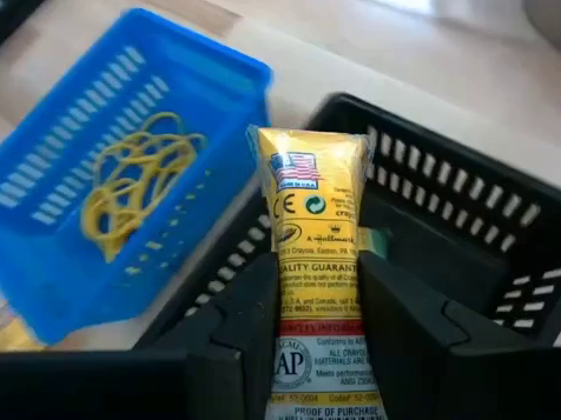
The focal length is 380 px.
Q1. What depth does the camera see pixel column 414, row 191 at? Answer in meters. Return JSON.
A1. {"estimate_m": 0.176}

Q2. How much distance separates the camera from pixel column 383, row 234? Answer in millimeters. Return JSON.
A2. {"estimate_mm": 182}

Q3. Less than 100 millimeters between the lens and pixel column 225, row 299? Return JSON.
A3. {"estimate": true}

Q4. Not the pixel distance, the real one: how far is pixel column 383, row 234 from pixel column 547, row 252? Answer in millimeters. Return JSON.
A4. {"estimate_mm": 66}

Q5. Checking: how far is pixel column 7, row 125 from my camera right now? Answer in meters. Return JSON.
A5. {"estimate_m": 0.304}

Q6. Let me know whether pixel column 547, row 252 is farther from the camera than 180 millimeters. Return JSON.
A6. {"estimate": false}

